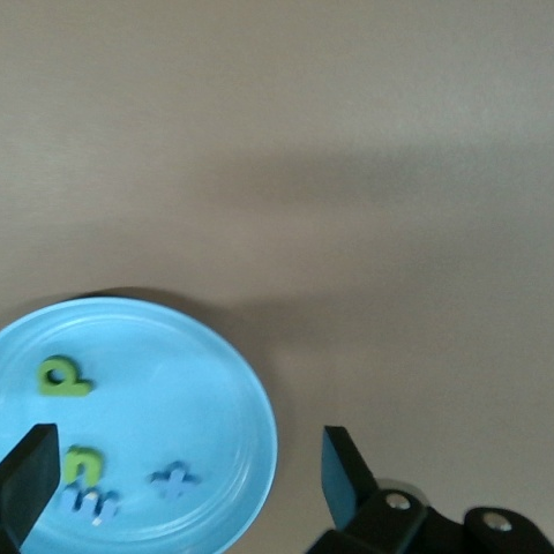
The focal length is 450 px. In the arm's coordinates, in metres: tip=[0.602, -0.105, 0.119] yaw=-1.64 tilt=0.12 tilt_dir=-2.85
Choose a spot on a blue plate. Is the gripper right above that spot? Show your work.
Blue plate: at (177, 416)
Where the gripper would land: (193, 345)
Error right in the image ~ -0.013 m
Error up in the image ~ -0.050 m
Image right, in the arm's axes = (cos(yaw), sin(yaw)) = (cos(-1.64), sin(-1.64)) = (-0.069, -0.998)
Image up, in the arm's axes = (-sin(yaw), cos(yaw)) = (0.998, -0.069)
Move = error right * image right + error up * image up = -0.013 * (-0.069, -0.998) + (-0.050) * (0.998, -0.069) = (-0.049, 0.016) m
New position = tip + move = (0.602, -0.105) + (-0.049, 0.016) = (0.553, -0.089) m
Distance to move = sqrt((-0.049)**2 + 0.016**2) = 0.052 m
Lined up (within 0.02 m)? 0.052 >= 0.02, so no
